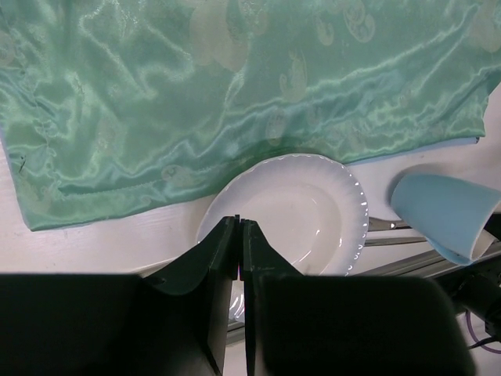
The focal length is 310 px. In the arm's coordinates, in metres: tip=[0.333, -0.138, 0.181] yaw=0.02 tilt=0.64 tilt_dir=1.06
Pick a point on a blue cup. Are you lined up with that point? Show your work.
Blue cup: at (449, 209)
Where the gripper would land if lowered straight down: (186, 156)
Error right in the picture ≈ 0.277 m
Error up in the picture ≈ -0.067 m
Picture right, in the arm's axes = (cos(yaw), sin(yaw)) = (cos(0.02), sin(0.02)) = (1.000, 0.020)
Picture up, in the arm's axes = (-sin(yaw), cos(yaw)) = (-0.020, 1.000)
Move = error right × picture right + error up × picture up = 0.277 × (1.000, 0.020) + (-0.067) × (-0.020, 1.000) = (0.278, -0.061) m
Goal = tip + move = (0.333, -0.138) + (0.278, -0.061) = (0.611, -0.199) m
Length of the move = √(0.278² + (-0.061)²) = 0.285 m
Lined up (within 0.02 m)? 0.285 ≥ 0.02, so no
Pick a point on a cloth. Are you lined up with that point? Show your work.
Cloth: at (138, 103)
Where the gripper would land if lowered straight down: (186, 156)
Error right in the picture ≈ -0.037 m
Error up in the picture ≈ 0.048 m
Picture right, in the arm's axes = (cos(yaw), sin(yaw)) = (cos(0.02), sin(0.02)) = (1.000, 0.020)
Picture up, in the arm's axes = (-sin(yaw), cos(yaw)) = (-0.020, 1.000)
Move = error right × picture right + error up × picture up = -0.037 × (1.000, 0.020) + 0.048 × (-0.020, 1.000) = (-0.038, 0.047) m
Goal = tip + move = (0.333, -0.138) + (-0.038, 0.047) = (0.295, -0.091) m
Length of the move = √((-0.038)² + 0.047²) = 0.060 m
Lined up (within 0.02 m)? 0.060 ≥ 0.02, so no
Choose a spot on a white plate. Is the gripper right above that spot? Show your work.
White plate: at (307, 203)
Where the gripper would land if lowered straight down: (186, 156)
Error right in the picture ≈ 0.137 m
Error up in the picture ≈ -0.068 m
Picture right, in the arm's axes = (cos(yaw), sin(yaw)) = (cos(0.02), sin(0.02)) = (1.000, 0.020)
Picture up, in the arm's axes = (-sin(yaw), cos(yaw)) = (-0.020, 1.000)
Move = error right × picture right + error up × picture up = 0.137 × (1.000, 0.020) + (-0.068) × (-0.020, 1.000) = (0.138, -0.065) m
Goal = tip + move = (0.333, -0.138) + (0.138, -0.065) = (0.471, -0.203) m
Length of the move = √(0.138² + (-0.065)²) = 0.153 m
Lined up (within 0.02 m)? 0.153 ≥ 0.02, so no
